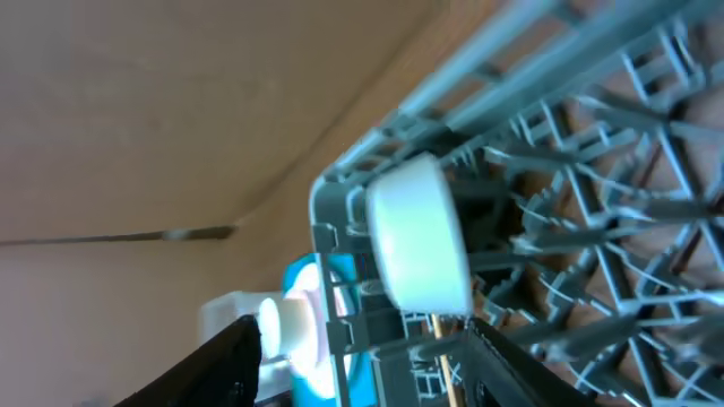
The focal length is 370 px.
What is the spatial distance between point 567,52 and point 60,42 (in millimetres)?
402

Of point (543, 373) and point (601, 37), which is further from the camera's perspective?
point (601, 37)

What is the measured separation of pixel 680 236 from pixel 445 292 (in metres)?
0.135

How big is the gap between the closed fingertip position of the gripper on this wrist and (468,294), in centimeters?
14.5

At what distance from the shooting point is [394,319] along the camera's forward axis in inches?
15.26

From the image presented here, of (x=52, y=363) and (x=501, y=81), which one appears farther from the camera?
(x=52, y=363)

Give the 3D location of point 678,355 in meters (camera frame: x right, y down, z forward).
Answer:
(0.176, 0.085, 0.201)

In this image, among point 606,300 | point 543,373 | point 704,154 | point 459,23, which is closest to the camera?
point 543,373

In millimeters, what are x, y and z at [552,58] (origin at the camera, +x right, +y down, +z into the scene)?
(119, -88, 224)

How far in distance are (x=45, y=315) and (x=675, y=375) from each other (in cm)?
120.3

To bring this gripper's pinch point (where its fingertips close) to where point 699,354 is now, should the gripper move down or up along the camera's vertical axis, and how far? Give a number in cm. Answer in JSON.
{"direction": "down", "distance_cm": 4.5}

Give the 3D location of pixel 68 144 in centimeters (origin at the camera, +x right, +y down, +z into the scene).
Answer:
(-38.0, -7.6, 47.6)

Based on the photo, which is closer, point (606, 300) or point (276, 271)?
point (606, 300)

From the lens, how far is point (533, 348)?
0.271 m

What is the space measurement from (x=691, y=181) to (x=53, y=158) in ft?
2.235

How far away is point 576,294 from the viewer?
0.815 feet

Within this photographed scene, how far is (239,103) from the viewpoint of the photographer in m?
0.452

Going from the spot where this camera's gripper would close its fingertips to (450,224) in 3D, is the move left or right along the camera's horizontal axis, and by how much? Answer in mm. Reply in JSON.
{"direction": "right", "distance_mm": 54}

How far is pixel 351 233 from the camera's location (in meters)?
0.391

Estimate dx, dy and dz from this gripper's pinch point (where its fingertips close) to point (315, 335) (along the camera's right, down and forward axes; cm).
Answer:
(-5.7, 14.0, 38.5)

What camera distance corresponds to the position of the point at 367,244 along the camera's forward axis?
1.317 feet

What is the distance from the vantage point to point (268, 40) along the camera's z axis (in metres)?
0.359

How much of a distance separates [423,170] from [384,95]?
0.232 m

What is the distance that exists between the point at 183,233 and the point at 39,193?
541 millimetres

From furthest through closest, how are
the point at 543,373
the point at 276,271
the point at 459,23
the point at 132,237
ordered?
1. the point at 132,237
2. the point at 276,271
3. the point at 459,23
4. the point at 543,373

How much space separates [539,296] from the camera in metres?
0.274

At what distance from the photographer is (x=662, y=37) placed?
214mm
